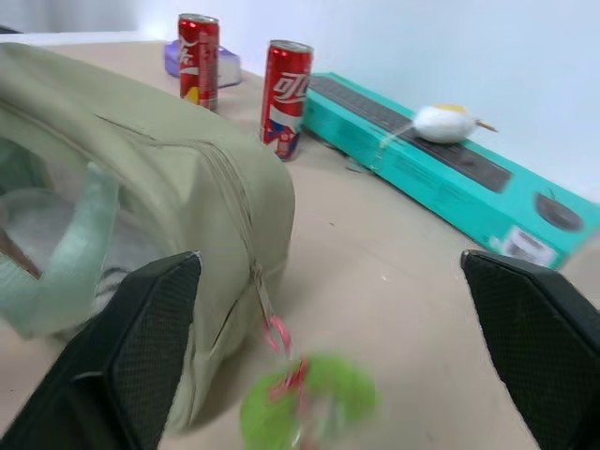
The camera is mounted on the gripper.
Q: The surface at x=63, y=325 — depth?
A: I'd say 17.7 cm.
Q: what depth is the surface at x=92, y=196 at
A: Roughly 15.5 cm from the viewpoint.
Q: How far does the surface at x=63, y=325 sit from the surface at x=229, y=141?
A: 11.9 cm or so.
